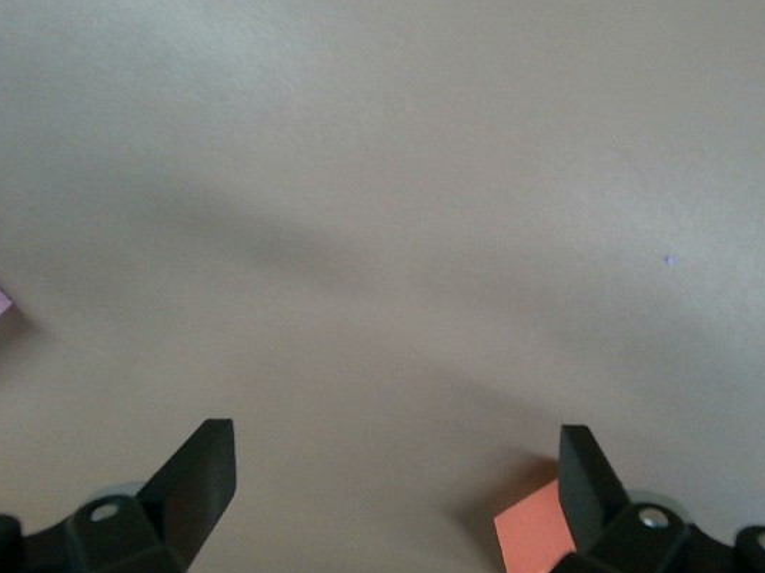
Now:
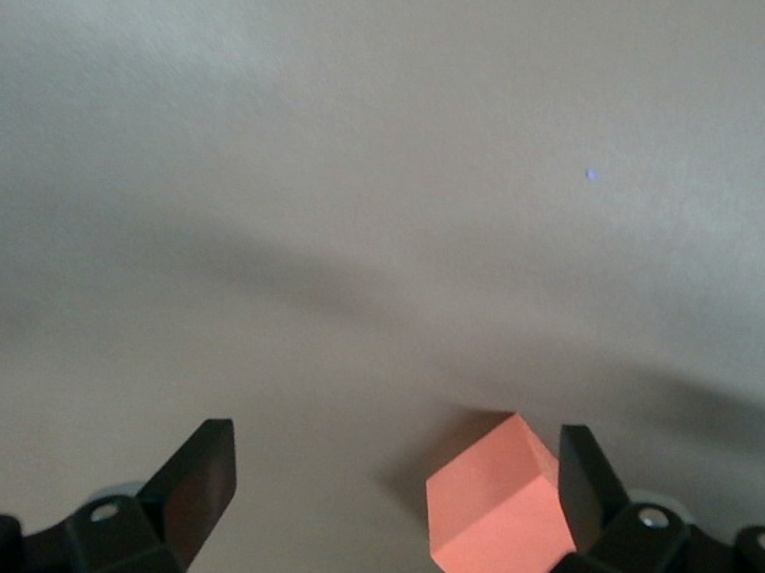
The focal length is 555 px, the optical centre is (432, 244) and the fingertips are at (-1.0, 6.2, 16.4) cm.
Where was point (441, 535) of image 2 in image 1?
[519, 572]
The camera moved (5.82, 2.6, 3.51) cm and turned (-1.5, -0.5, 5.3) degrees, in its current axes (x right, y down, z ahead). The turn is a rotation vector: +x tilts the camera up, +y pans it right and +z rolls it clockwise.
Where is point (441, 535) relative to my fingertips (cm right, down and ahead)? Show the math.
Same point in image 1: (519, 572)
Lens distortion: small
Without the rotation = (519, 572) rotated by (1.5, 0.5, -5.3) degrees = (552, 544)
Parallax in x = 552 − 441 = 111 px
Pixels from centre = 552 − 432 = 120 px
Depth = (focal length × move right − pixels from centre × move ahead) / parallax = (555 × 5.82 − 120 × 3.51) / 111 = (3230.1 − 421.2) / 111 = 2808.9 / 111 = 25.3 cm
Right of the camera = (x − centre x) × depth / focal length = (441 − 432) × 25.3 / 555 = 0.4 cm
Down from the camera = (y − centre y) × depth / focal length = (535 − 244) × 25.3 / 555 = 13.3 cm
From the fingertips = (right, down, depth) − fingertips = (0.4, 13.3, 25.3) − (-1.0, 6.2, 16.4) = (1.4, 7.1, 8.9) cm
Between the fingers? no
